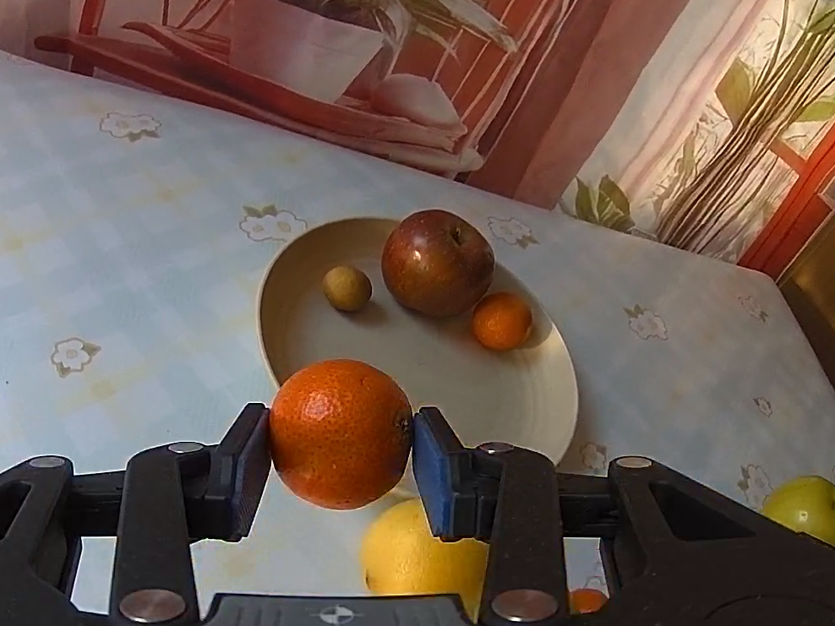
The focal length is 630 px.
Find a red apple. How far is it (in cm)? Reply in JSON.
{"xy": [437, 260], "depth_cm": 35.6}
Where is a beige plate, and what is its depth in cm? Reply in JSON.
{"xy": [517, 398], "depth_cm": 36.7}
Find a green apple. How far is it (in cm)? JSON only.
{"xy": [808, 504], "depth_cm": 19.4}
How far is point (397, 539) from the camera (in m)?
0.239
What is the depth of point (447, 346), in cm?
37.9
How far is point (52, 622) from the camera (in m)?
0.054
